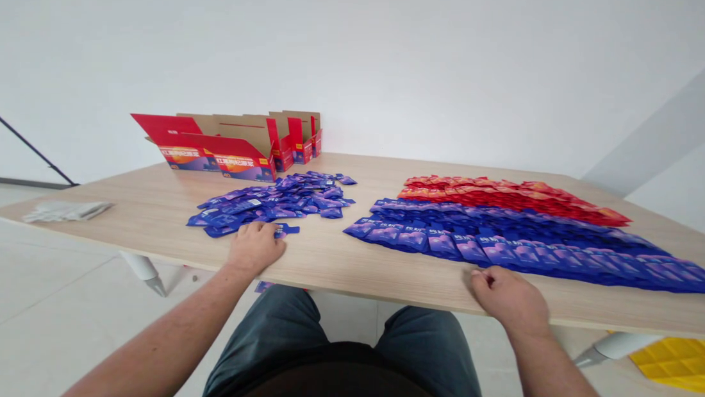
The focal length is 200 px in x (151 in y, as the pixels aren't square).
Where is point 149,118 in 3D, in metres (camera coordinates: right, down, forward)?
(-0.709, -0.367, 0.702)

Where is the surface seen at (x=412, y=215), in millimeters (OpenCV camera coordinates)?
(171, 68, 580)

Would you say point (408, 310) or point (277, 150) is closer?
point (408, 310)

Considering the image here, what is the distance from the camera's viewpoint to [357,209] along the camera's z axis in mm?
624

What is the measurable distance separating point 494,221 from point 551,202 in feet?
0.818

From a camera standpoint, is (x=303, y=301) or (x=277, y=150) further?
(x=277, y=150)

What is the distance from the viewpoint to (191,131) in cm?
72.9

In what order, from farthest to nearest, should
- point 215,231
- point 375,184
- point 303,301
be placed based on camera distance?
point 375,184
point 303,301
point 215,231

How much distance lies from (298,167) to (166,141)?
1.777 feet

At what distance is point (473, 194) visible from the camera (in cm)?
65.1

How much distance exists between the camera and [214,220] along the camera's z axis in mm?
480

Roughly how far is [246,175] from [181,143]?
0.282 meters

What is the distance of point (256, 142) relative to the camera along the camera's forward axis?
0.897m

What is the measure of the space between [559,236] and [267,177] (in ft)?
3.005

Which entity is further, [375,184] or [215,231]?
[375,184]

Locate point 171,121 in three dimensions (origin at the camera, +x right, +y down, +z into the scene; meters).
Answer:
(-0.633, -0.357, 0.707)

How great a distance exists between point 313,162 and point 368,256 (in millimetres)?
918

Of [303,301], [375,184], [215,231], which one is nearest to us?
[215,231]

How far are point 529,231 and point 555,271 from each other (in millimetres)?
155

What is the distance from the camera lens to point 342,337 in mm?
830

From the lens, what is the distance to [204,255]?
1.366 feet

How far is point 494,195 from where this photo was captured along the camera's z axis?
643 millimetres

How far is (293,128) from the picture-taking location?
907 millimetres
